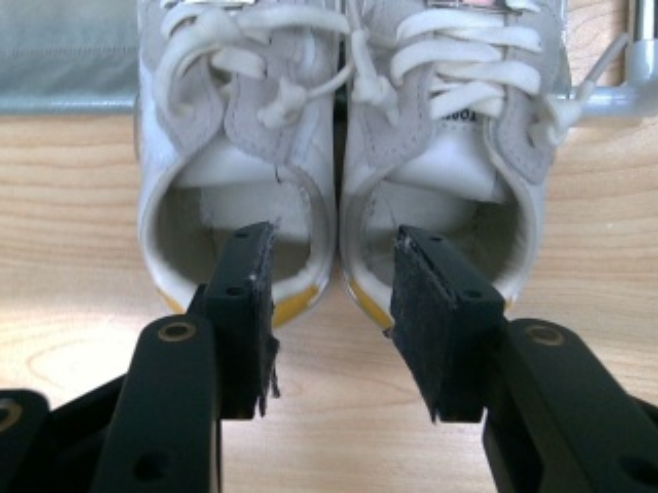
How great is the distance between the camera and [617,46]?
182 millimetres

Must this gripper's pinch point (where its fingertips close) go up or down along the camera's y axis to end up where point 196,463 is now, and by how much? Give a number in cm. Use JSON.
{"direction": "down", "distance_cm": 1.7}

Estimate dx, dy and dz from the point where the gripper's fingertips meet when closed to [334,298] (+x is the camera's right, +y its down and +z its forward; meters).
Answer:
(0.001, 0.016, 0.077)

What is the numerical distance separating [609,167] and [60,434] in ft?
0.675

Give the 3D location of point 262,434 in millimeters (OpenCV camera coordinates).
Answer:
(-29, 81, 191)

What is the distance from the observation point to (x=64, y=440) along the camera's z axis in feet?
0.194

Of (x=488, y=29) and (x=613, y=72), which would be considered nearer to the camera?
(x=488, y=29)

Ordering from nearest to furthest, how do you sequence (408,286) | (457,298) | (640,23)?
(457,298), (408,286), (640,23)

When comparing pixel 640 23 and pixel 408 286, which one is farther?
pixel 640 23

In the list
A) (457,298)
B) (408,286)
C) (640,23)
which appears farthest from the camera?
(640,23)

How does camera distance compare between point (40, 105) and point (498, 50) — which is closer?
point (498, 50)

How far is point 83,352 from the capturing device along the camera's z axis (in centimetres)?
19.3

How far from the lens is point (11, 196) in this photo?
0.192m

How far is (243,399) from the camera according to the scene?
3.04 inches

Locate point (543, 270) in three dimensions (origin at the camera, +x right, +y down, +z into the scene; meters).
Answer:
(0.087, 0.010, 0.188)

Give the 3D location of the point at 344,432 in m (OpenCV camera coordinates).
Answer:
(0.006, 0.079, 0.191)

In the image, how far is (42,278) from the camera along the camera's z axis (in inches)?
7.58

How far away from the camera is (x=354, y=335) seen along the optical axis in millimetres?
190

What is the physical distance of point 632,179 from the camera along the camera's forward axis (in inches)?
7.37

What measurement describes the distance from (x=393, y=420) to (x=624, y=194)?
0.131m

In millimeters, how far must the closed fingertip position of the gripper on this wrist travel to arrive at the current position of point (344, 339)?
84

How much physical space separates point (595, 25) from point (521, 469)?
189 mm

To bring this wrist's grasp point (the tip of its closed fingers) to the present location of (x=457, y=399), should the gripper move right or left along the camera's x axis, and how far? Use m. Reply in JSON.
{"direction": "right", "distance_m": 0.022}

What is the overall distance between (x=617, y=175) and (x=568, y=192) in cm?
2.0

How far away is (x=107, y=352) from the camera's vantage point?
192 mm

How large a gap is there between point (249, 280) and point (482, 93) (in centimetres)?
7.0
